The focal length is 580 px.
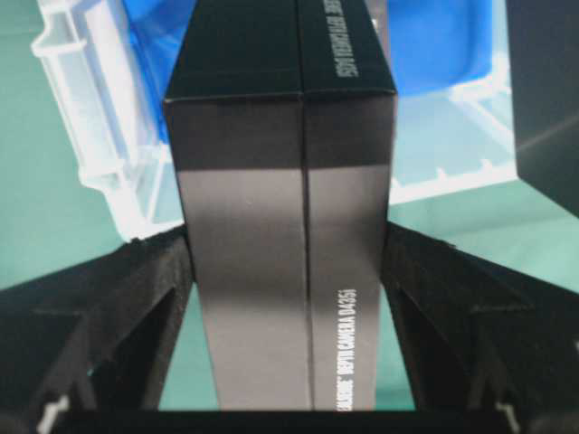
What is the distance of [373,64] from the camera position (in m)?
0.13

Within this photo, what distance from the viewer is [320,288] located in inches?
6.24

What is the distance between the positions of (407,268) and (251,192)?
1.61 inches

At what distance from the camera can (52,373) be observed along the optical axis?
0.09 metres

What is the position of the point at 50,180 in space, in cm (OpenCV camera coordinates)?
(-19.8, -2.8, 49.6)

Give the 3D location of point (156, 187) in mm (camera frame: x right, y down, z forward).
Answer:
(-88, -17, 406)

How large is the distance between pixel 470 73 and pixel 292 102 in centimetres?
41.8

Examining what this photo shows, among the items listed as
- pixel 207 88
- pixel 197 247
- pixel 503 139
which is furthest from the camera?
pixel 503 139

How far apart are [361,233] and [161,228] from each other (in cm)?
23.4

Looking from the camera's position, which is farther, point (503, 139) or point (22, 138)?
point (22, 138)

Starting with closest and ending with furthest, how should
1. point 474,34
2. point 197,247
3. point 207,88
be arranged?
point 207,88
point 197,247
point 474,34

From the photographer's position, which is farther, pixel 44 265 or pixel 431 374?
pixel 44 265

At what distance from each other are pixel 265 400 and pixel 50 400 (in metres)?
0.11

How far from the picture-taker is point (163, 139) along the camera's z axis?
18.29 inches

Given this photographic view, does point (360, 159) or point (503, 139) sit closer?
point (360, 159)

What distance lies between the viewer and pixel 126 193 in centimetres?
34.2

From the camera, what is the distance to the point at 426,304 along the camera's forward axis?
12.1 centimetres

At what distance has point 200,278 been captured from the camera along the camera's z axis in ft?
0.51

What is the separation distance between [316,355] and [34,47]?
231mm

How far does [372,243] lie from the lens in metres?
0.15

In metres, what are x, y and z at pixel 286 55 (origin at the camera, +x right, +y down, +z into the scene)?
(0.001, -0.037, 0.137)

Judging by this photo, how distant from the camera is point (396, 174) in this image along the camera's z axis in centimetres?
39.6

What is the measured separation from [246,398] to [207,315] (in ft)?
0.13
